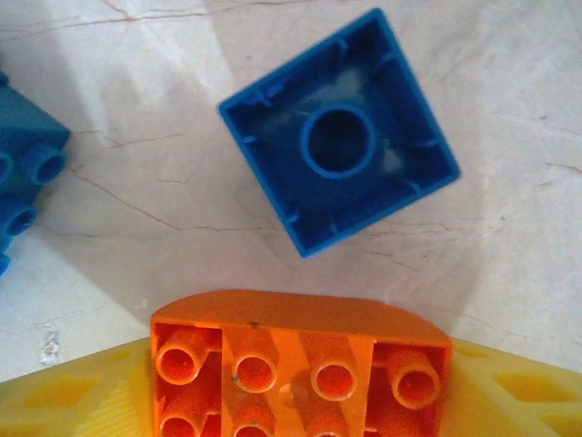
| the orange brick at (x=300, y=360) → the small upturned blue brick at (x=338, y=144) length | 5 cm |
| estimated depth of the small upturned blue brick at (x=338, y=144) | 8 cm |
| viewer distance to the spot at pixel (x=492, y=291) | 9 cm |
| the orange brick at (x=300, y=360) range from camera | 7 cm |
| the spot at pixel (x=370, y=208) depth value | 7 cm |
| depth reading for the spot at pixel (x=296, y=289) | 9 cm |
